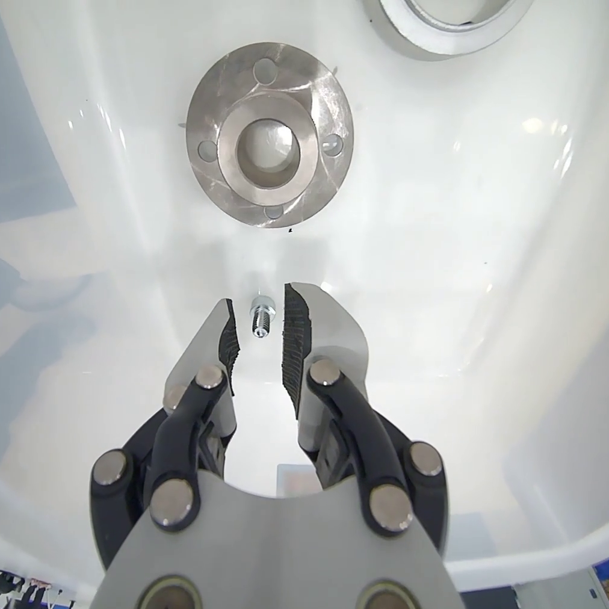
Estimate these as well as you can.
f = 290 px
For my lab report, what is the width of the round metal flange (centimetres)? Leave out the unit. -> 5.5
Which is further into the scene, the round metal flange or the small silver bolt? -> small silver bolt
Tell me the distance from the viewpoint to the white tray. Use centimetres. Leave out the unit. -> 14.3
